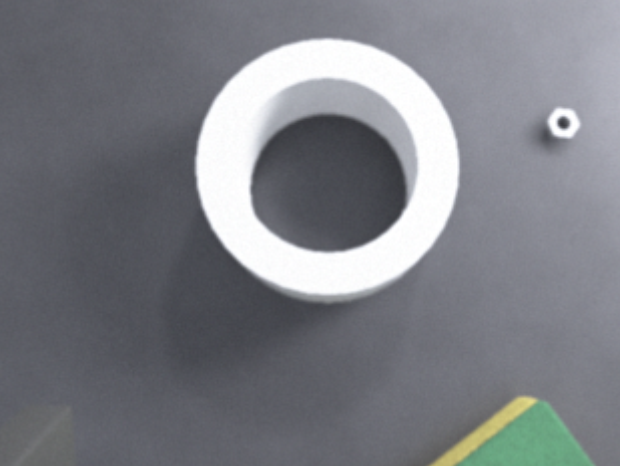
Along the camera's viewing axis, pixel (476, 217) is 35.1 cm out.
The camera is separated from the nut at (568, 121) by 35.5 cm.
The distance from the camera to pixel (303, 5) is 37.1 cm.
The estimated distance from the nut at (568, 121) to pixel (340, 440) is 18.9 cm.
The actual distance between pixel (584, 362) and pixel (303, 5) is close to 22.1 cm.
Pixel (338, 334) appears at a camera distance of 34.4 cm.
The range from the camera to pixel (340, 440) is 33.6 cm.
